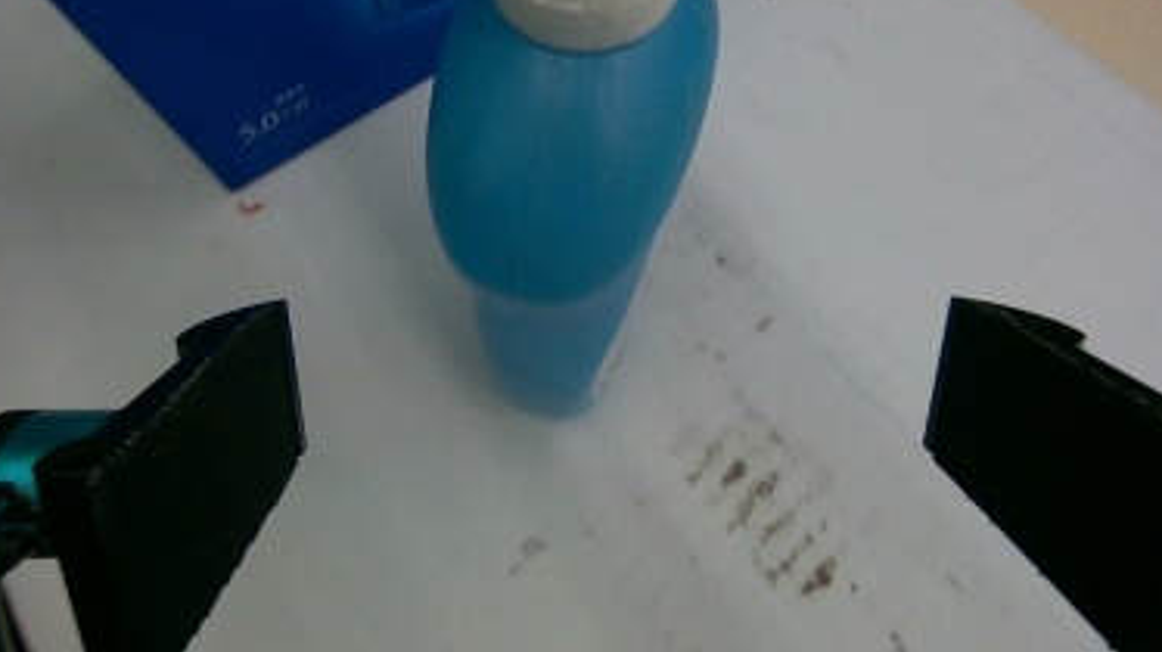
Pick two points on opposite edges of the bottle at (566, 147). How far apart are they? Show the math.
True span ≈ 5.0 cm
Endpoints: (432, 107), (679, 181)
Span in the image = sqrt((679 - 432)^2 + (181 - 107)^2) = 258 px
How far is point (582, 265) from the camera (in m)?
0.13
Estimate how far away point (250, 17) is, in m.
0.23
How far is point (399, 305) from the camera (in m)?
0.28
